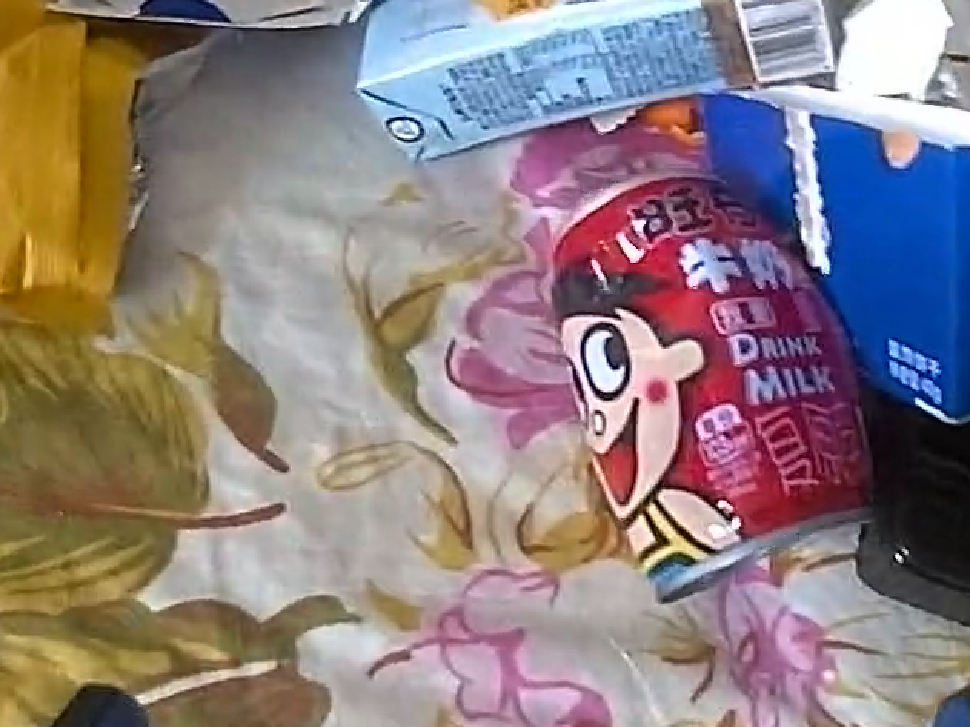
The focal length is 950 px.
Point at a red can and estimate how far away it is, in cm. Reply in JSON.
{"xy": [710, 357], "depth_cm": 18.5}
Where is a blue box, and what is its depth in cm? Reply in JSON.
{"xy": [924, 245], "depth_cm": 16.9}
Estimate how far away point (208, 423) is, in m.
0.207
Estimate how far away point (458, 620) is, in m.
0.201
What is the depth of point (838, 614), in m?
0.216
